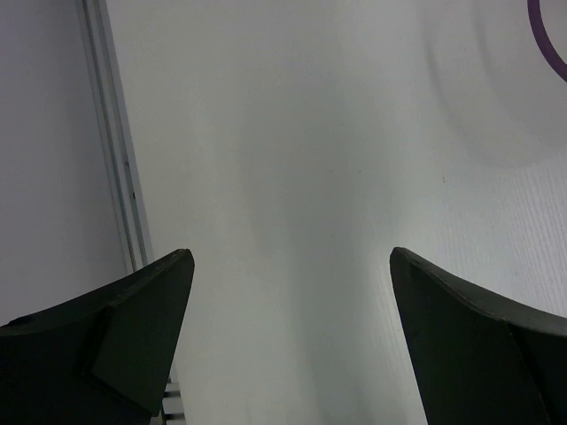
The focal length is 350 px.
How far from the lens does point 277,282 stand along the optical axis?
15.73 inches

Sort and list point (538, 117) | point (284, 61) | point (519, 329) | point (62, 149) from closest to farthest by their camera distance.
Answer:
point (519, 329)
point (538, 117)
point (284, 61)
point (62, 149)

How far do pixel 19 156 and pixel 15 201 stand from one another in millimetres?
52

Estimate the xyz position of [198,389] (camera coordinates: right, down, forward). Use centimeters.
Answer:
(-11.1, 21.8, 42.6)

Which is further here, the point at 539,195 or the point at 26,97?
the point at 26,97

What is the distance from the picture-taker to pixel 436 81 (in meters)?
0.36

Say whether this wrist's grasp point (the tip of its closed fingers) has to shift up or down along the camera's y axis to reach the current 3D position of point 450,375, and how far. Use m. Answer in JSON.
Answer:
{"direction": "down", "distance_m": 0.025}

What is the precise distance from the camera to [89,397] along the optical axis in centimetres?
7.6

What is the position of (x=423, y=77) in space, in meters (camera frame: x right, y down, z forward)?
(0.141, -0.142, 0.360)

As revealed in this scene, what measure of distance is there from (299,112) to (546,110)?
24.7cm

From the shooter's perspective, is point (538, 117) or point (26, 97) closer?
point (538, 117)

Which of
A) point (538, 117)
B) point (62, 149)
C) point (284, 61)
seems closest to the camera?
point (538, 117)

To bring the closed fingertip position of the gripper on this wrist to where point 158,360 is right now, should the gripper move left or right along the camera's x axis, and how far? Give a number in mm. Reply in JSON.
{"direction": "left", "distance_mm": 43}

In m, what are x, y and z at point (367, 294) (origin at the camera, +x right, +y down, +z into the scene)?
(0.086, 0.089, 0.377)

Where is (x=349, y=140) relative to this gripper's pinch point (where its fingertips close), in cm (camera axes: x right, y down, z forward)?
(6.6, -9.9, 22.9)

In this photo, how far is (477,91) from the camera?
348 millimetres

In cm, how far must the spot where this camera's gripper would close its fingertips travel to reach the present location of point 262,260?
25.8

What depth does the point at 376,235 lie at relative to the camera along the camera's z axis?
37.4 centimetres

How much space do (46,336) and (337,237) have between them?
0.34 meters

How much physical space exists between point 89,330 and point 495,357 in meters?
0.09

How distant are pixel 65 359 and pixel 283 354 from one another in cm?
36.2

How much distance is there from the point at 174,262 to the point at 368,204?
280mm

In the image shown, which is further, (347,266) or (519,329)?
(347,266)

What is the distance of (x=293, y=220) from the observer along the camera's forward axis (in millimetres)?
394

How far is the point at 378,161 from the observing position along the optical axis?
0.37m

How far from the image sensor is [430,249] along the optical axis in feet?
1.19

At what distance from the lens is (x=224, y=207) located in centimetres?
41.2
